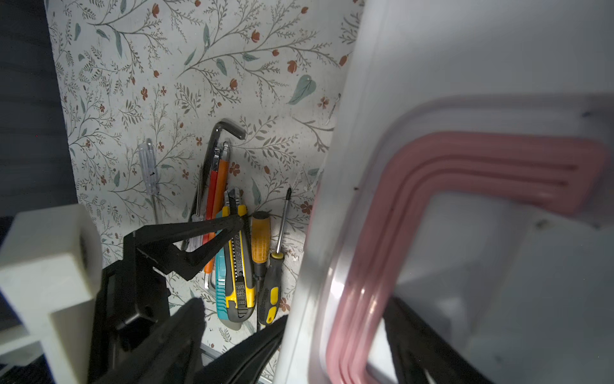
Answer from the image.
Test item: indicate whether the screwdriver located at (271, 287) is located left or right of the gripper.
left
How far must you still advance to be level with the screwdriver located at (271, 287)? Roughly is fine.
11 cm
